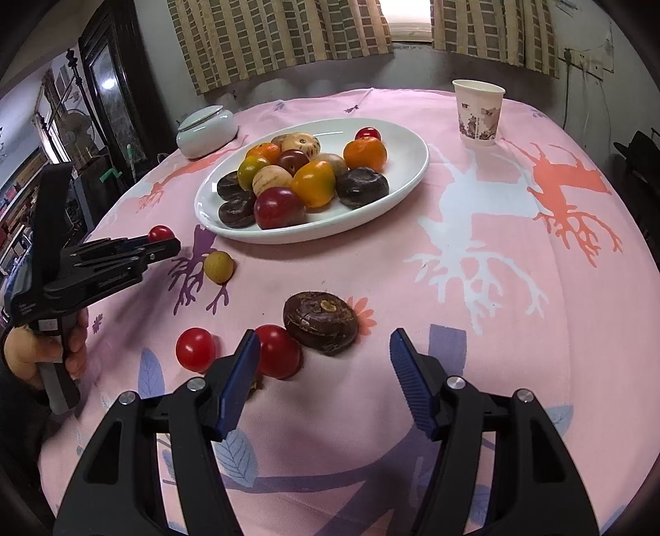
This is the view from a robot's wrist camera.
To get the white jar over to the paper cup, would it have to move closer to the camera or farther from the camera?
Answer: closer
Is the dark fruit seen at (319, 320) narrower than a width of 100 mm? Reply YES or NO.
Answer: YES
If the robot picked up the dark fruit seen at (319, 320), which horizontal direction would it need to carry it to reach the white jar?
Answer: left
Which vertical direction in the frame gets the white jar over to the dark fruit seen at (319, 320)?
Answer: down
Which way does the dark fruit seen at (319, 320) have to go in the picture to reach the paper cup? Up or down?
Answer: up
